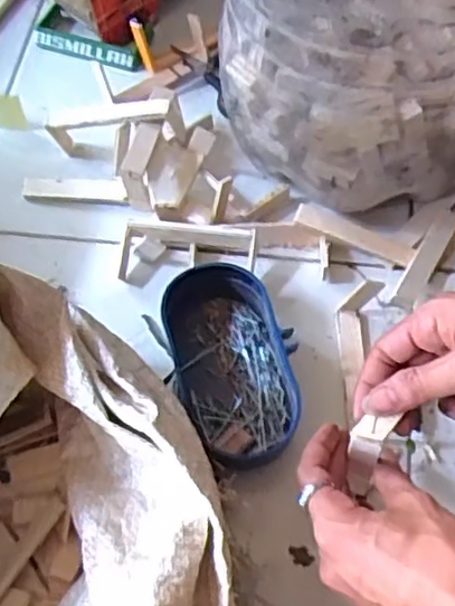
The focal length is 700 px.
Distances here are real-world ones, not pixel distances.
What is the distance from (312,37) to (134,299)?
246 millimetres

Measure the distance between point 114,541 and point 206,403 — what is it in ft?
0.530

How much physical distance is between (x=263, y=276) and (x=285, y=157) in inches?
3.97

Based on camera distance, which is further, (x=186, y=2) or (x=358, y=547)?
(x=186, y=2)

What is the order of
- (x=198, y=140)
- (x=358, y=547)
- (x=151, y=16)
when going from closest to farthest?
1. (x=358, y=547)
2. (x=198, y=140)
3. (x=151, y=16)

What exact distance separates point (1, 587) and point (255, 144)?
1.236ft

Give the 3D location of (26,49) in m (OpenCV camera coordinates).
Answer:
(-0.208, -0.261, 0.740)

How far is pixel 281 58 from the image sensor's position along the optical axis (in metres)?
0.494

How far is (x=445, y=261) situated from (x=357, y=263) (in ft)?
0.247

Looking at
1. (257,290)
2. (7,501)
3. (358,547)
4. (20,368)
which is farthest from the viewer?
(257,290)

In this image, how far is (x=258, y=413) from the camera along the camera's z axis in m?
0.525

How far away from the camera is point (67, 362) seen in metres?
0.409

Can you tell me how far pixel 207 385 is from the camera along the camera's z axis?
1.773ft

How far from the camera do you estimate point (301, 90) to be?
50.3 cm

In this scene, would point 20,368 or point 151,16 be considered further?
point 151,16

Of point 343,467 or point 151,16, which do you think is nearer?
point 343,467

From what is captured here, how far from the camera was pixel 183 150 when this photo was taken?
632mm

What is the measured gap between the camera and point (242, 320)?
0.562m

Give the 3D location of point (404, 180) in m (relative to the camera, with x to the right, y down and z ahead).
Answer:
(0.136, -0.094, 0.542)

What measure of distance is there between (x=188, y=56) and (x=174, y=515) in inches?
19.03

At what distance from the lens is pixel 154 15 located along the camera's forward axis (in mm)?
725

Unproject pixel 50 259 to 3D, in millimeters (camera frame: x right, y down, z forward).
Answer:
(-152, -37, 606)

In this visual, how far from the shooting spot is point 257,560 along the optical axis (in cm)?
47.8
